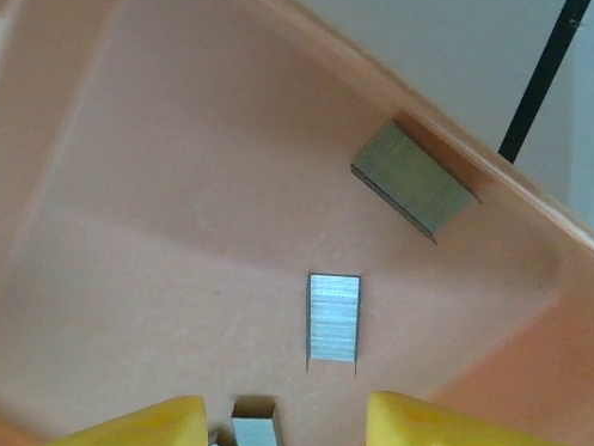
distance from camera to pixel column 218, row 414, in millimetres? 140
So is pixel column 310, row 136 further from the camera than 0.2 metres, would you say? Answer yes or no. no
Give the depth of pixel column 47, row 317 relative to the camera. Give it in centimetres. 13.3
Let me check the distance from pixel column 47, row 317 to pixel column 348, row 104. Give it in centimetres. 10.5
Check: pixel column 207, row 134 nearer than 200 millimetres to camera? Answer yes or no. yes
